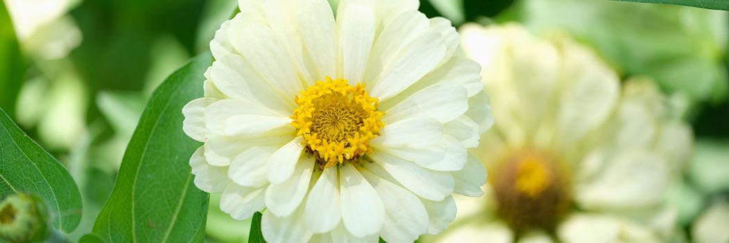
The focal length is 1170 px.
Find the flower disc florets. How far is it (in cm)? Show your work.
Pixel: (337, 121)
Endpoints: (301, 94), (371, 148)
Size in the image = sqrt((371 - 301)^2 + (148 - 94)^2) = 88 px
True size: about 1.7 cm
Distance = focal length * true size / size in the image = 1170 * 1.7 / 88 = 22.6 cm
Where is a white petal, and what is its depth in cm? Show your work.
Pixel: (585, 94)
Endpoints: (576, 140), (592, 53)
Size in the image = sqrt((592 - 576)^2 + (140 - 53)^2) = 88 px
True size: about 2.4 cm
Distance = focal length * true size / size in the image = 1170 * 2.4 / 88 = 31.9 cm
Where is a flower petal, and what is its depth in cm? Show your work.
Pixel: (433, 155)
Endpoints: (373, 146), (465, 156)
Size in the image = sqrt((465 - 373)^2 + (156 - 146)^2) = 93 px
True size: about 1.7 cm
Distance = focal length * true size / size in the image = 1170 * 1.7 / 93 = 21.4 cm
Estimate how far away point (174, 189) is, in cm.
23.5
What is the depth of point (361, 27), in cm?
22.2
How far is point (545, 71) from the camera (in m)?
0.323
